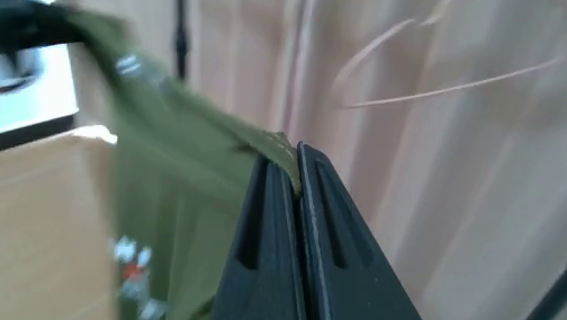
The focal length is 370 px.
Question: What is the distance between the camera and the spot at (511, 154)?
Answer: approx. 72.7 cm

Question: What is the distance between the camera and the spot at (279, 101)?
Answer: approx. 95.5 cm

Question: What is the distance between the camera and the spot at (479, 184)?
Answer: approx. 77.8 cm

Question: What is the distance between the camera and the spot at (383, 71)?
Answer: approx. 77.8 cm

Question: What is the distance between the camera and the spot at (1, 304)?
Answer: approx. 100.4 cm

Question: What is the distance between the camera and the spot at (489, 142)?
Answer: approx. 73.4 cm

